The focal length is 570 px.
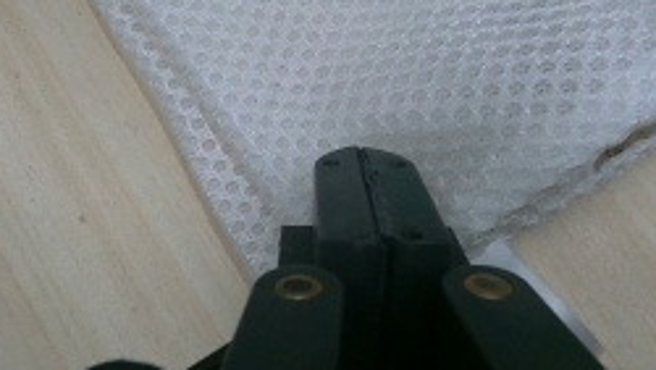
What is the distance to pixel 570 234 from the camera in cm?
11.4

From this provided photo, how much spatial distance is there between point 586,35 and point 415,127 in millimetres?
44

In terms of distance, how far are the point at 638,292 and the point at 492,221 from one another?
0.114 ft

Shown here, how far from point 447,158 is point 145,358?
69mm

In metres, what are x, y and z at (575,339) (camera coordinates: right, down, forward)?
(0.024, 0.015, 0.055)

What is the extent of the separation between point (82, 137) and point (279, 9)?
49mm

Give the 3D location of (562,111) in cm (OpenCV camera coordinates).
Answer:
(4.6, -1.5, 11.4)

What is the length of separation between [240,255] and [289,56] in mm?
40

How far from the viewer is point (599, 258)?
4.46 inches

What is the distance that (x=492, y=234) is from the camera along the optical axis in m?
0.10

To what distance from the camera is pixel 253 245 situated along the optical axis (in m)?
0.11

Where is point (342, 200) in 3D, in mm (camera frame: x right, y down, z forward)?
(2, 2, 76)

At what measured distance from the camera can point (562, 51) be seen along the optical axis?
116 millimetres

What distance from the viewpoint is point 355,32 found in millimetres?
112

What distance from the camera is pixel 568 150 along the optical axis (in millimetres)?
112

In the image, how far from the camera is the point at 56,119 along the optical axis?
11.7 cm

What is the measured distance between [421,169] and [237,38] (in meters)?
0.04

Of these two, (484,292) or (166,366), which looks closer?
(484,292)

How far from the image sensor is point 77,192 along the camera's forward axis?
11.4 centimetres
